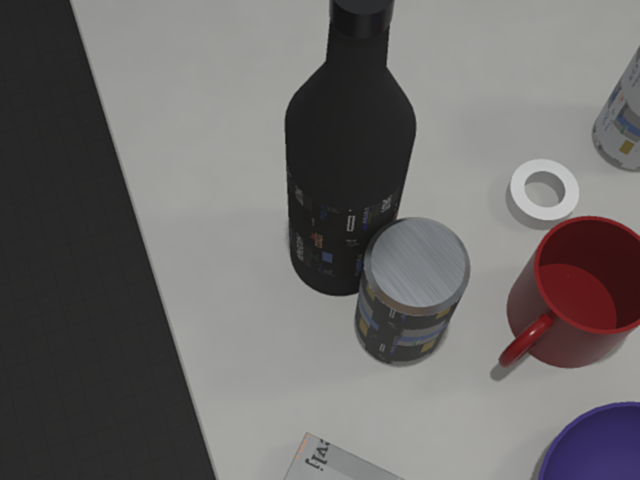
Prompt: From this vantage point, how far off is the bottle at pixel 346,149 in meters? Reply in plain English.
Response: The picture puts the bottle at pixel 346,149 at a depth of 0.453 m.

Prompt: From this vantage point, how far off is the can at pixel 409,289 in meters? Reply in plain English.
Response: The picture puts the can at pixel 409,289 at a depth of 0.511 m.

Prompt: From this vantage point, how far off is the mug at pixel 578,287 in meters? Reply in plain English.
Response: The picture puts the mug at pixel 578,287 at a depth of 0.640 m.

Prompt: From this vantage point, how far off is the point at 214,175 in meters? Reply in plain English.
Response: The picture puts the point at 214,175 at a depth of 0.679 m.

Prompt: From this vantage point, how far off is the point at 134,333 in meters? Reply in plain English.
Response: The picture puts the point at 134,333 at a depth of 1.419 m.

